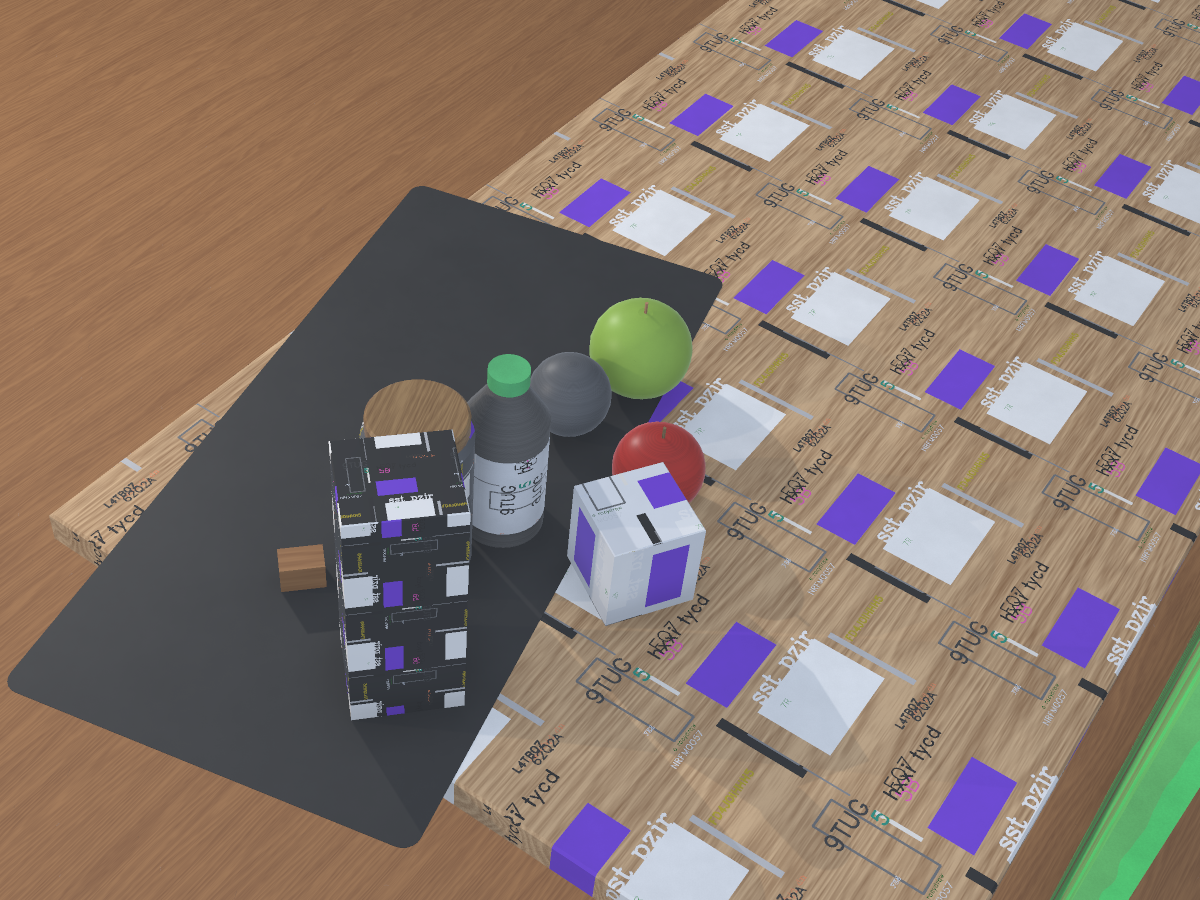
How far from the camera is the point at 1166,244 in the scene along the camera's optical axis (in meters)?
1.523

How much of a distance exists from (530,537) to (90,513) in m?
0.326

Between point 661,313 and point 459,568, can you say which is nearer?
point 459,568

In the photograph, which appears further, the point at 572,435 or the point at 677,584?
the point at 572,435

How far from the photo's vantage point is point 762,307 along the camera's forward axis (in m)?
1.412

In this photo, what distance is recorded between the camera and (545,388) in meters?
1.239

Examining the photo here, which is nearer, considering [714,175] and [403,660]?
[403,660]

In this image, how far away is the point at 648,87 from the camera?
1.640m

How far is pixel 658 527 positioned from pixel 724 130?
61.3 centimetres

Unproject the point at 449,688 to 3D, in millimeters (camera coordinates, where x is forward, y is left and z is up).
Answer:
(1075, 101, -160)

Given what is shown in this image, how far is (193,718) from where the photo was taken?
106.9 centimetres

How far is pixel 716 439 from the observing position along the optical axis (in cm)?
129.3

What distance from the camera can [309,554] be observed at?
114.6cm

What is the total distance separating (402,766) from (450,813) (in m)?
0.688

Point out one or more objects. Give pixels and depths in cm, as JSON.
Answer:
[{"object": "block", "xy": [301, 568], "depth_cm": 113.7}, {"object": "ball", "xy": [573, 392], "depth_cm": 123.3}]

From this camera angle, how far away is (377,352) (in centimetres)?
133.2

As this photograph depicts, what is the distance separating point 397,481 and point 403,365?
37.1 centimetres

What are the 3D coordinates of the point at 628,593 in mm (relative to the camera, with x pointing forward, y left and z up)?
(1133, -20, -101)
